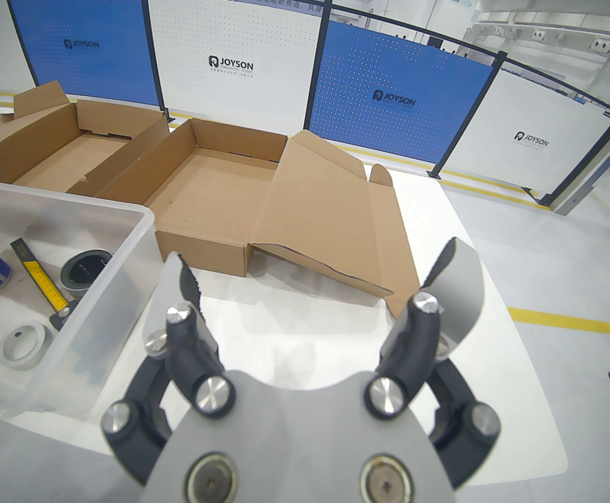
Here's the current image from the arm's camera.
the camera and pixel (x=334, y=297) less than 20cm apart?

no

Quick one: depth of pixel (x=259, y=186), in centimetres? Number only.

45.3

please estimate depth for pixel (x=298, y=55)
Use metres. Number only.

1.901

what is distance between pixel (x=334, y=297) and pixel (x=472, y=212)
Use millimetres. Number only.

2307

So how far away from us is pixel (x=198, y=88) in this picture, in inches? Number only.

85.2

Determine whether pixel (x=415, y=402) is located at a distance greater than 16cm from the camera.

yes

